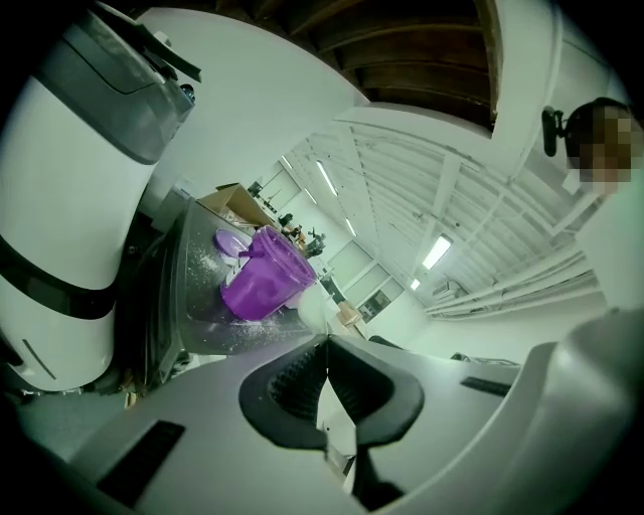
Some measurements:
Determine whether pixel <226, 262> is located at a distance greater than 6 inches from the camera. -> Yes
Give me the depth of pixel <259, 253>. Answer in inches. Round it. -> 10
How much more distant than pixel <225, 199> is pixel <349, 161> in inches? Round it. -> 68
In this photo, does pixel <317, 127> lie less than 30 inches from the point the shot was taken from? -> No
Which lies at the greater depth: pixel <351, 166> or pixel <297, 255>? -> pixel <351, 166>
